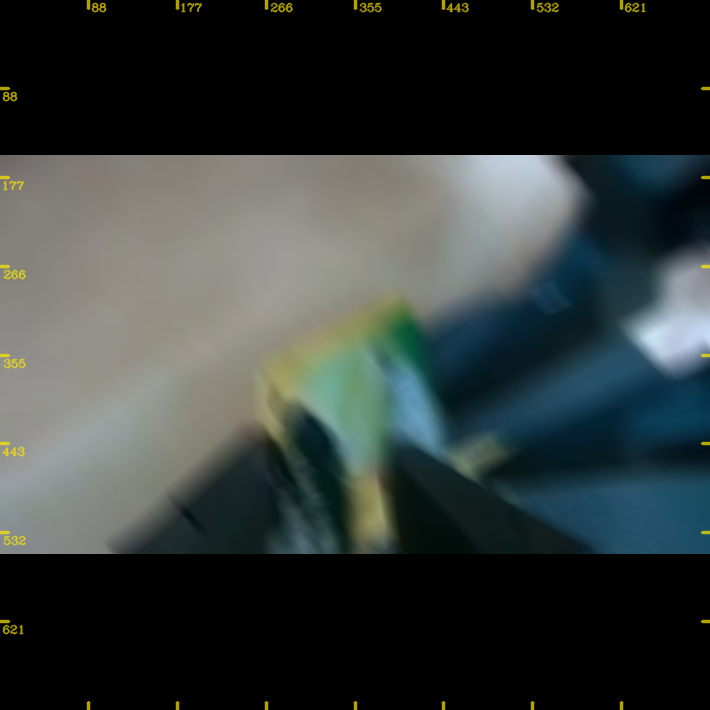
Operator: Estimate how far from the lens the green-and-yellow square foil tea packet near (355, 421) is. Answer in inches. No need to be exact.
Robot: 5 inches.
